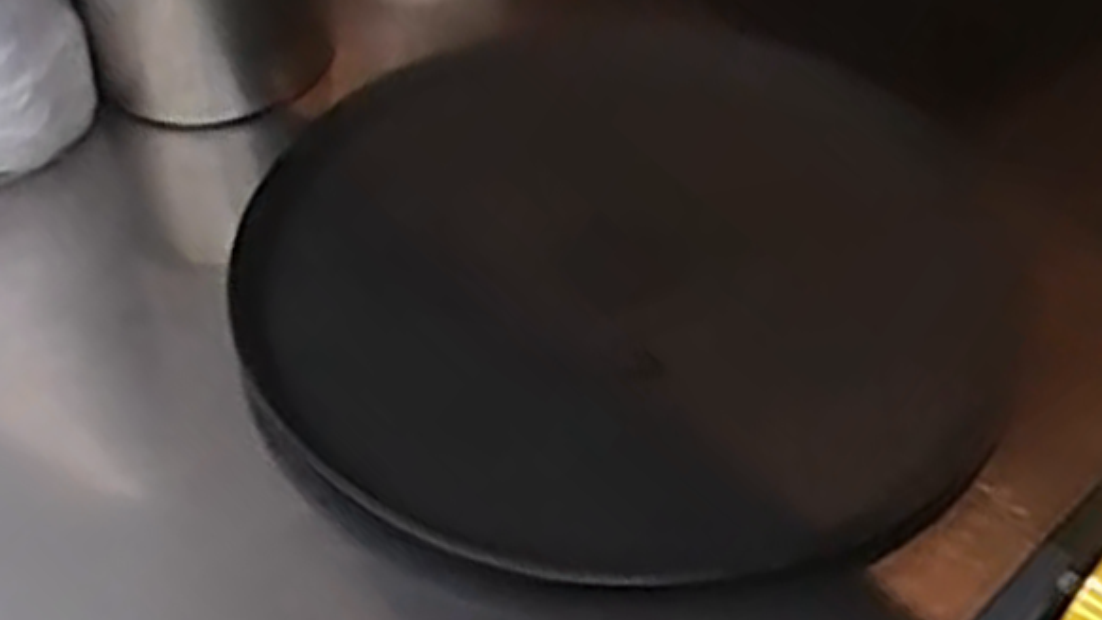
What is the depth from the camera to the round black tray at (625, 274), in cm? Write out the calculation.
Edge pixels: (228, 304), (1016, 304)
Actual span across the view: about 41.9 cm
Span in the image = 1016 - 228 = 788 px
Focal length: about 1430 px
Depth = focal length * actual span / span in the image = 1430 * 41.9 / 788 = 76.0 cm
